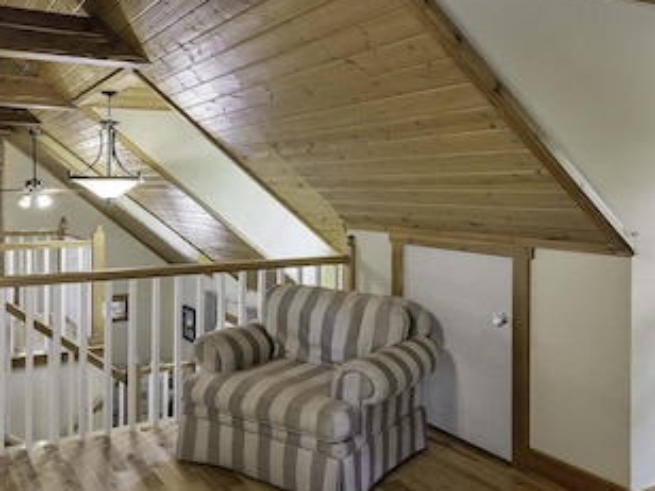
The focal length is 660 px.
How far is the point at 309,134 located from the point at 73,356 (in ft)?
9.12

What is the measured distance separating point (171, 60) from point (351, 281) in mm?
1740

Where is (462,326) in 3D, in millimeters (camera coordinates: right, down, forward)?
(677, 421, 3504)

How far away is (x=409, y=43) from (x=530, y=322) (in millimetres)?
1466

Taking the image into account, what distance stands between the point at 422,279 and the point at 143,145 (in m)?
2.99

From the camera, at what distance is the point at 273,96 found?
3175 mm

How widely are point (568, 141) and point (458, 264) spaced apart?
1.10m

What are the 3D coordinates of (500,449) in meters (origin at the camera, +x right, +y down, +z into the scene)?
(0.82, 0.99, 3.30)

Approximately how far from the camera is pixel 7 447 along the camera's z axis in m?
3.07

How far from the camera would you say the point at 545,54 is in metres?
2.42

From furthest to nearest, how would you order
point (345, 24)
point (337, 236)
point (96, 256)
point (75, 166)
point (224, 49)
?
point (75, 166) > point (96, 256) > point (337, 236) > point (224, 49) > point (345, 24)

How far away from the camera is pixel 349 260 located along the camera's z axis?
166 inches

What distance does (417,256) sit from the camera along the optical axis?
375 centimetres

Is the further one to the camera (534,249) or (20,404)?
(20,404)

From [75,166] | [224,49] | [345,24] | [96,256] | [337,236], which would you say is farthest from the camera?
[75,166]

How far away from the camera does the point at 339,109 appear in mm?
2991

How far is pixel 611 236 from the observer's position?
8.91ft

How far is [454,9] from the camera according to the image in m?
2.21

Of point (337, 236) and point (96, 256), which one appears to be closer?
point (337, 236)

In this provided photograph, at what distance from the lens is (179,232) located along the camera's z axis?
7.58 m

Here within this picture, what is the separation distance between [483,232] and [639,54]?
3.34ft

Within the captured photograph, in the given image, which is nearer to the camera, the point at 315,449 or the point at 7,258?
the point at 315,449

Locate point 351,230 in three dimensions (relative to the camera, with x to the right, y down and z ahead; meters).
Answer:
(0.14, -0.09, 4.24)
